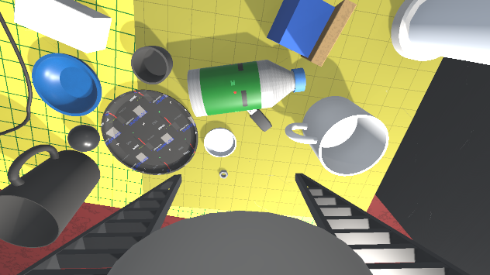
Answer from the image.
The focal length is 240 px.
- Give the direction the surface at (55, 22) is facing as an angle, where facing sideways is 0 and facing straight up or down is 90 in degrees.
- 90°
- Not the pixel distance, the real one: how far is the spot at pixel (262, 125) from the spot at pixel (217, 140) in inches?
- 3 inches
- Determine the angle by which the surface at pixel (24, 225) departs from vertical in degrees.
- 2°
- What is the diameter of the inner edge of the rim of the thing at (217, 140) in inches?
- 2 inches
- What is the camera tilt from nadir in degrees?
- 26°
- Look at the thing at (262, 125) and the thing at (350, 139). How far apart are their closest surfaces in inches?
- 1 inch
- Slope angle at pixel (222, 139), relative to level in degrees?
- 0°
